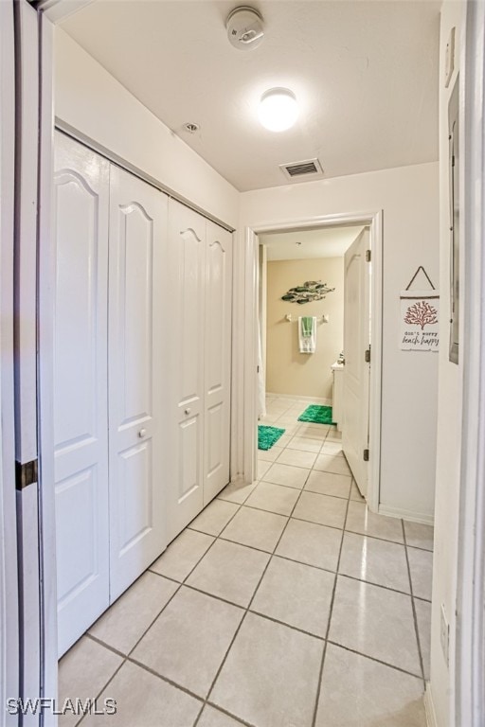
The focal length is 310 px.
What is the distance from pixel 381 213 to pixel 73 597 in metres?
2.76

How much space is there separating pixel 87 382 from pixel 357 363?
2.08 metres

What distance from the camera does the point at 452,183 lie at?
873 mm

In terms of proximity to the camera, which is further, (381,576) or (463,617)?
(381,576)

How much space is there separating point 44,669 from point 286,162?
262cm

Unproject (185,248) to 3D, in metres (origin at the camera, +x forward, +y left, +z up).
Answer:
(1.95, 0.35, 0.71)

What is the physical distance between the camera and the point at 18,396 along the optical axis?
2.51ft

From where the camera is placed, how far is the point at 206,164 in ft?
6.93

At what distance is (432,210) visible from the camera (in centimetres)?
209

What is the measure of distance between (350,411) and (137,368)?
2101 millimetres

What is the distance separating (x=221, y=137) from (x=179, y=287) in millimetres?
899

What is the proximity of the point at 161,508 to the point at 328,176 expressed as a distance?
8.16 ft

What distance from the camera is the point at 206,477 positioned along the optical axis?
2.31 metres

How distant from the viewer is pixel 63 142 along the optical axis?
119 cm

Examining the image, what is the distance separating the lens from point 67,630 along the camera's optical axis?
127 centimetres

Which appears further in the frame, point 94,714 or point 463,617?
point 94,714

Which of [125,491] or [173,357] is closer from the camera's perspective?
[125,491]

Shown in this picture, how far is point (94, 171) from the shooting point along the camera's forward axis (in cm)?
132

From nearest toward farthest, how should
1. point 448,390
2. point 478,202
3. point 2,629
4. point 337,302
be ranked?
point 478,202 < point 2,629 < point 448,390 < point 337,302

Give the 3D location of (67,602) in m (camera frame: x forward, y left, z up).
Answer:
(1.27, 0.70, -0.96)

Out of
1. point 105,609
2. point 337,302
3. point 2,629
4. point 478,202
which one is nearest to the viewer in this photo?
point 478,202

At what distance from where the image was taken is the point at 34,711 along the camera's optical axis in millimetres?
806

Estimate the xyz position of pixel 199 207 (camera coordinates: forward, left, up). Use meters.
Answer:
(2.03, 0.28, 1.01)
